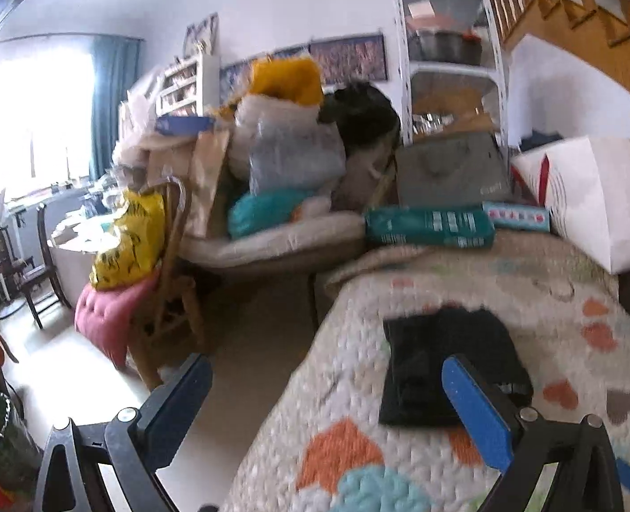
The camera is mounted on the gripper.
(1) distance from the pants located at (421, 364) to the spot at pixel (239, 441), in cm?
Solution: About 55.2 cm, straight-line.
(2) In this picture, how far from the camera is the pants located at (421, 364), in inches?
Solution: 10.8 in.
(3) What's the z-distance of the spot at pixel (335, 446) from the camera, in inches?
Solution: Somewhere near 9.4 in.
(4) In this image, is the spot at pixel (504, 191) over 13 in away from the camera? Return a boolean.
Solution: true
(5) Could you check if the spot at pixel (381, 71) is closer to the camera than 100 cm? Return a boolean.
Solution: false
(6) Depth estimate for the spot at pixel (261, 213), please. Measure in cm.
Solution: The camera is 70.5 cm from the spot at pixel (261, 213).
